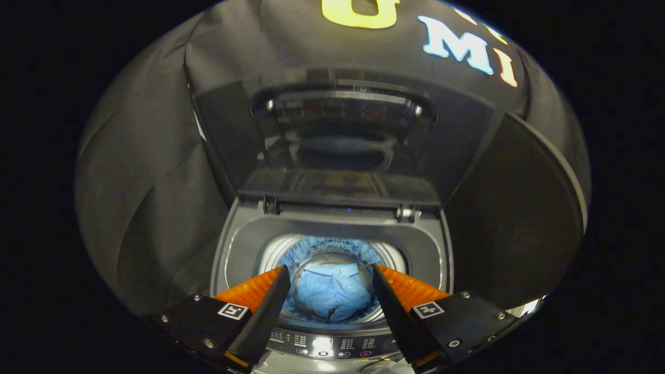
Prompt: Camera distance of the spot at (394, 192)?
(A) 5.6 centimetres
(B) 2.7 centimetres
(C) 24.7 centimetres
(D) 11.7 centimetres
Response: C

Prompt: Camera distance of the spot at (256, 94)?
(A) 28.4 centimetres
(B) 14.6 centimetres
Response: B

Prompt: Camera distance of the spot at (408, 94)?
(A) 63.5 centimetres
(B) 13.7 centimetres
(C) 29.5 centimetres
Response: B

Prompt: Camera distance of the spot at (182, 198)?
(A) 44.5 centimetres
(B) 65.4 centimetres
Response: A

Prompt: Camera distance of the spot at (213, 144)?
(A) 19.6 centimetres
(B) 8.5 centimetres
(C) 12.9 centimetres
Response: A

